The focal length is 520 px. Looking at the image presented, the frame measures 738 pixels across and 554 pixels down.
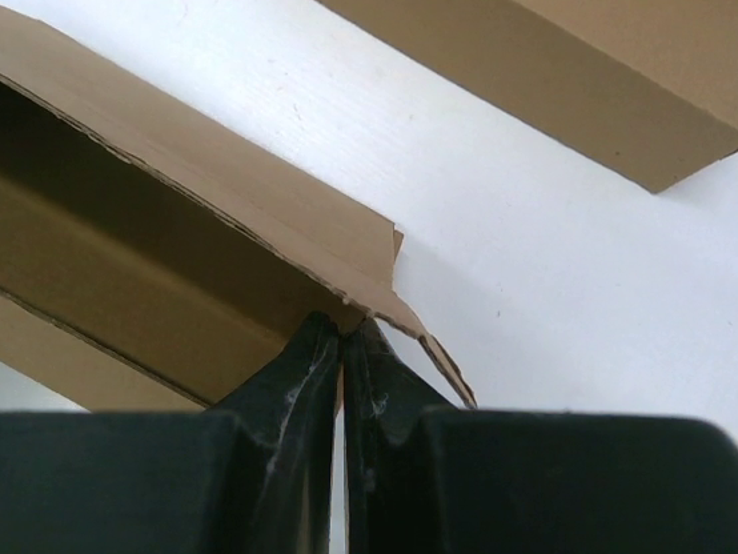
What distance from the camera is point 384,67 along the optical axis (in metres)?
0.273

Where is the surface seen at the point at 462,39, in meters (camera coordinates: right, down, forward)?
(0.045, -0.115, 0.251)

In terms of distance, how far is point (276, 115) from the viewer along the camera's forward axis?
0.851 ft

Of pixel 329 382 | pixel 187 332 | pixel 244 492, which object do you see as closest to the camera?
pixel 244 492

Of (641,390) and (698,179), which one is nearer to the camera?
(641,390)

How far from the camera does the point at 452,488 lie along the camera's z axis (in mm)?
32

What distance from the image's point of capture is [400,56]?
27.5 centimetres

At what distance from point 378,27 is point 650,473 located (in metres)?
0.274

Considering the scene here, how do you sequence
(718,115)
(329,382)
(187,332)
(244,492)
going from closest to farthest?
(244,492) < (329,382) < (187,332) < (718,115)

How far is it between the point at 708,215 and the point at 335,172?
207mm

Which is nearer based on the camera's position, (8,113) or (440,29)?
(8,113)

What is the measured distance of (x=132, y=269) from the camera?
21.0 centimetres

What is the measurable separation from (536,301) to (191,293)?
0.167 metres

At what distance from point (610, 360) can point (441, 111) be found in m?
0.155

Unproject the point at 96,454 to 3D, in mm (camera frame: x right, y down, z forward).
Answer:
(-17, 11, 31)

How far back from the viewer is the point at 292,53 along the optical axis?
0.871 ft

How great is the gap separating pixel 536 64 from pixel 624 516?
25.2 cm

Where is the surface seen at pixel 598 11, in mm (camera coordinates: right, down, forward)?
(101, -116, 227)

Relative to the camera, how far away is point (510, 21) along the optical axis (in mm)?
231

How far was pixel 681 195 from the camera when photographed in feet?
0.957

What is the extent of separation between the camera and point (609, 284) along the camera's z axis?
0.906ft

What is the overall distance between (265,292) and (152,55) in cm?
13.7

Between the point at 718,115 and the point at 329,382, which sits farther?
the point at 718,115
